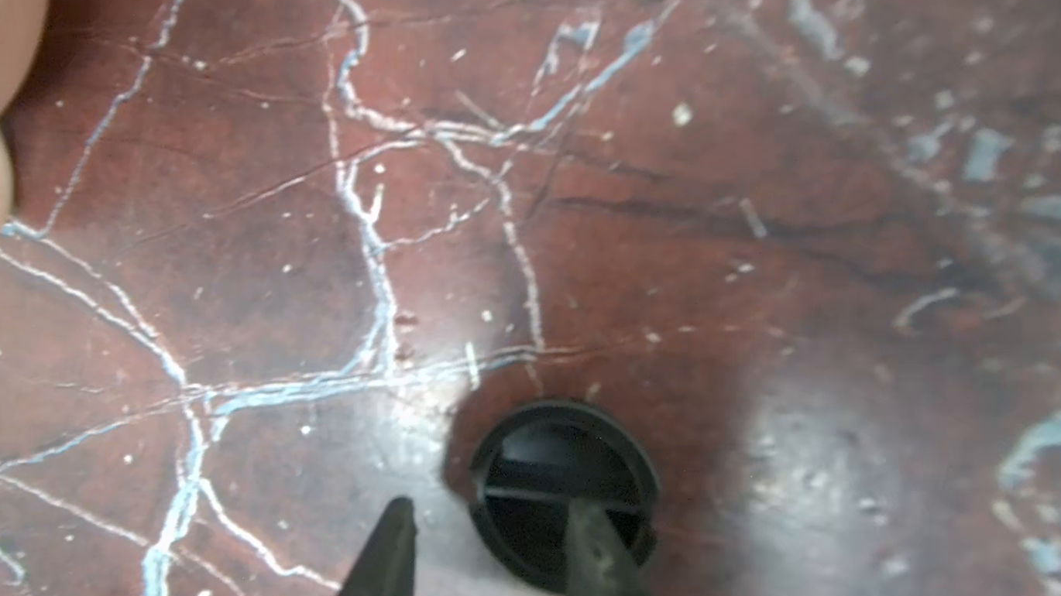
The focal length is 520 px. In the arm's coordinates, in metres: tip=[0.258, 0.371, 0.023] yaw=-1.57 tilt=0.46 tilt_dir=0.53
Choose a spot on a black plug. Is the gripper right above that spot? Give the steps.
Black plug: pixel (562, 455)
Going straight down, the gripper lands at: (501, 501)
Gap right in the image ≈ 0.011 m
Gap up in the image ≈ 0.009 m
Image right, in the arm's axes = (cos(yaw), sin(yaw)) = (cos(-1.57), sin(-1.57)) = (0.001, -1.000)
Image up, in the arm's axes = (-sin(yaw), cos(yaw)) = (1.000, 0.001)
Move = gap right * image right + gap up * image up = 0.011 * (0.001, -1.000) + 0.009 * (1.000, 0.001) = (0.009, -0.011) m
New position = tip + move = (0.258, 0.371) + (0.009, -0.011) = (0.267, 0.360) m
Distance to move = sqrt(0.009^2 + (-0.011)^2) = 0.014 m
Lined up (within 0.02 m)? 0.014 < 0.02, so yes
